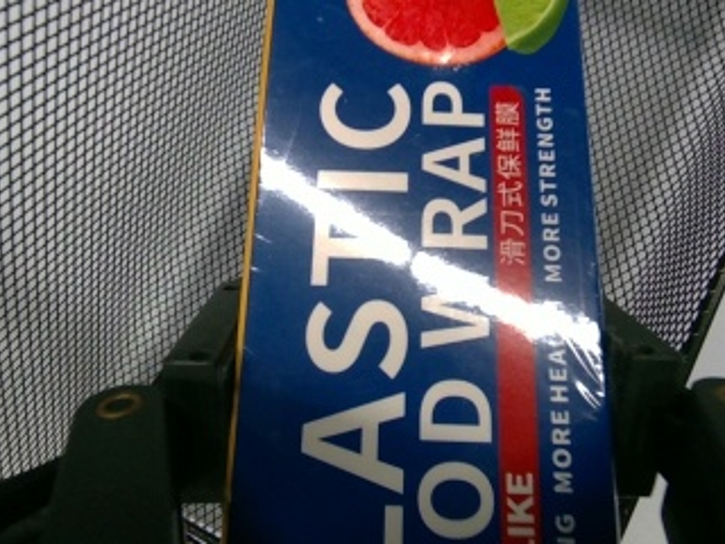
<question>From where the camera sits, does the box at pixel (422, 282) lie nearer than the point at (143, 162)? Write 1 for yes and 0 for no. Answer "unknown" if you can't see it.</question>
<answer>1</answer>
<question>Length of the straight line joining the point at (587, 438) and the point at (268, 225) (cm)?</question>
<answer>5.5</answer>
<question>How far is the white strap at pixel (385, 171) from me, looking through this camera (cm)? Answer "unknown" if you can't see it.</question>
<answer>unknown</answer>
